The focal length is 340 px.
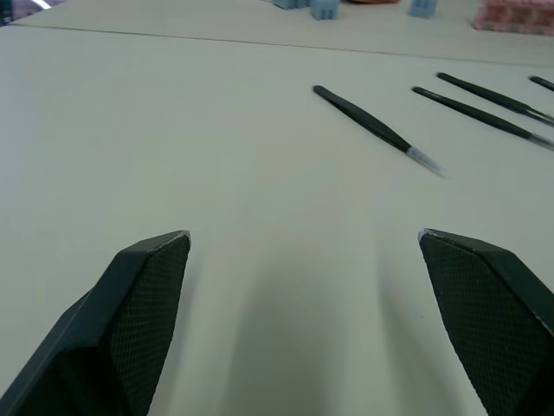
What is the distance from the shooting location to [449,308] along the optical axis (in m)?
0.086

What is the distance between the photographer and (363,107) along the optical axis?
23.3 cm

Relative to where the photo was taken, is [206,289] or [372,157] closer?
[206,289]

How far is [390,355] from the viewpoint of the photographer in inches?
4.35

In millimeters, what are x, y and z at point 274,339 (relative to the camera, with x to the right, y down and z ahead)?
(-1, 45, 115)

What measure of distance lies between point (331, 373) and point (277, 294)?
1.30 inches

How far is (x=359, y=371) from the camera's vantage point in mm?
107

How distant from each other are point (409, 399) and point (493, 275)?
5.5 cm

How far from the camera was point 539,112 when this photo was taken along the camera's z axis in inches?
9.11

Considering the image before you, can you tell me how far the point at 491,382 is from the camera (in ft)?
0.226

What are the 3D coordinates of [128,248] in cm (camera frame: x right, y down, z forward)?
(-3.4, 1.0, 7.7)

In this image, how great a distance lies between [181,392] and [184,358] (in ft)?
0.033

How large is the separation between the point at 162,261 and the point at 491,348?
7.3 centimetres

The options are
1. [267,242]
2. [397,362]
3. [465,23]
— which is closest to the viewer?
[397,362]

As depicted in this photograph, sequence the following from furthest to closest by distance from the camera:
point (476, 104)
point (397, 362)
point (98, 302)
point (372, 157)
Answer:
point (476, 104) > point (372, 157) > point (397, 362) > point (98, 302)

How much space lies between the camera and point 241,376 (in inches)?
4.16

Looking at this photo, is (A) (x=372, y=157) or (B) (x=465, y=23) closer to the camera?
(A) (x=372, y=157)

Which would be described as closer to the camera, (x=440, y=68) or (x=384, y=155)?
(x=384, y=155)

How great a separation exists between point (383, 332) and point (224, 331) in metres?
0.054

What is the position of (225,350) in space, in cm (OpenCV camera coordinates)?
(-1.7, 4.7, 11.1)

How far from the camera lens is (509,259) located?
70 millimetres

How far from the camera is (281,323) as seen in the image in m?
0.118

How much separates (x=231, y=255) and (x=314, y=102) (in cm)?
14.2
